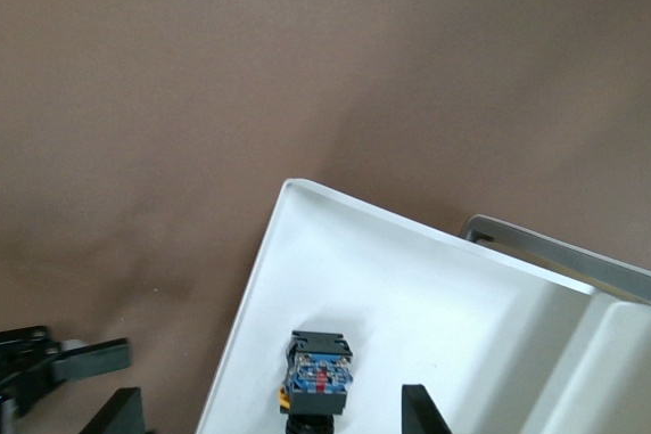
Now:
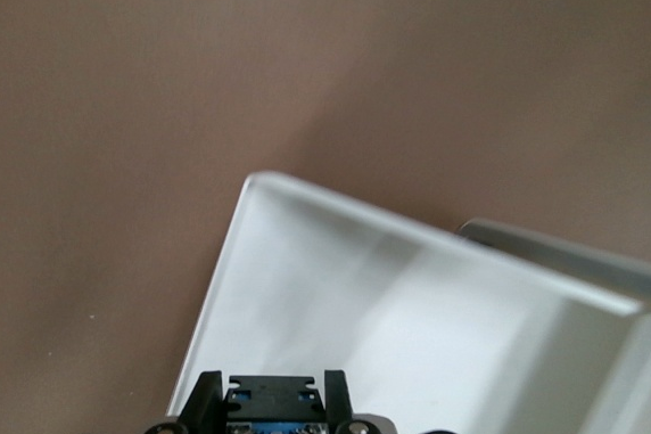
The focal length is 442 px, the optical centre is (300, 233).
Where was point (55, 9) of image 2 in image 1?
[134, 43]
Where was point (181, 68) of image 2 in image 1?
[232, 88]
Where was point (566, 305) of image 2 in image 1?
[551, 287]
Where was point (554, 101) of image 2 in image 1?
[555, 113]
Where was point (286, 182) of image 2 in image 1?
[317, 182]
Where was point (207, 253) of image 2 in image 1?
[250, 240]
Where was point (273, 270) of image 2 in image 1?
[305, 256]
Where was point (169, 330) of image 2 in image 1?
[217, 304]
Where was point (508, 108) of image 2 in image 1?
[512, 120]
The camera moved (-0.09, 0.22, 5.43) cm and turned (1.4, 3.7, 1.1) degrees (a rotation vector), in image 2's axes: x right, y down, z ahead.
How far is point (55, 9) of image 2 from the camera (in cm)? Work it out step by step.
In image 1: (134, 43)
Lens distortion: small
With the camera's turn undone = (134, 43) rotated by (-1.4, -3.7, -1.1) degrees = (99, 54)
Shift in y = 54 - 9 = 45 px
Pixels from centre = 54 - 233 = -179 px
Depth = (focal length * move down - pixels from centre * move ahead) / shift = (442 * 0.22 - (-179) * 5.43) / 45 = (97.24 - (-971.97)) / 45 = 1069.21 / 45 = 23.8 cm
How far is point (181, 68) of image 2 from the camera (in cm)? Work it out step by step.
In image 1: (232, 88)
Lens distortion: small
With the camera's turn undone = (232, 88) rotated by (-1.4, -3.7, -1.1) degrees = (200, 100)
Shift in y = 100 - 68 = 32 px
Pixels from centre = 100 - 233 = -133 px
Depth = (focal length * move down - pixels from centre * move ahead) / shift = (442 * 0.22 - (-133) * 5.43) / 32 = (97.24 - (-722.19)) / 32 = 819.43 / 32 = 25.6 cm
